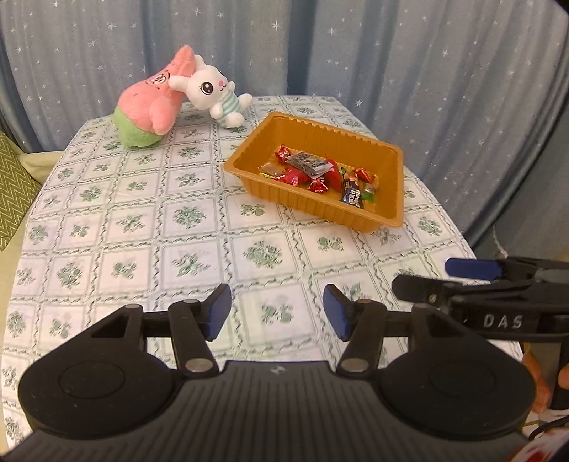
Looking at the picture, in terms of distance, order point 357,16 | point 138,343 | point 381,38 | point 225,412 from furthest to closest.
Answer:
point 381,38, point 357,16, point 138,343, point 225,412

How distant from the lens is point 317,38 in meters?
0.660

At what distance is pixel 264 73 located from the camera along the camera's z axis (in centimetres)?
68.3

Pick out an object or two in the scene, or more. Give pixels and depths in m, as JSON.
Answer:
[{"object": "orange tray", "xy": [396, 192], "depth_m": 0.381}, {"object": "bare tabletop", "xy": [199, 245], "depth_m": 0.365}]

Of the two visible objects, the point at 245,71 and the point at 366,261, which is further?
the point at 245,71

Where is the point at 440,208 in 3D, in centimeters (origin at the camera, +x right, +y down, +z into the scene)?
(32.4, -3.3, 45.7)

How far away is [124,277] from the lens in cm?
31.7

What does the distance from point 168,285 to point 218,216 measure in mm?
133

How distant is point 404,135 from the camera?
0.881 m

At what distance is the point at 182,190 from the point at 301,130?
254 mm

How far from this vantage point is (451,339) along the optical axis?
63 mm

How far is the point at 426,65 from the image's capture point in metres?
0.663

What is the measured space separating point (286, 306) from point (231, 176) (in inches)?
9.77

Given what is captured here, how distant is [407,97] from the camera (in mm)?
776

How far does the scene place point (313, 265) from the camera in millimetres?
357

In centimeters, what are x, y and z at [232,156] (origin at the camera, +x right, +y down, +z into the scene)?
(-6.9, -10.5, 39.5)

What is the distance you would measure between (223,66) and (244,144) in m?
0.497

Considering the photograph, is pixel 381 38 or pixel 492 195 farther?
pixel 492 195
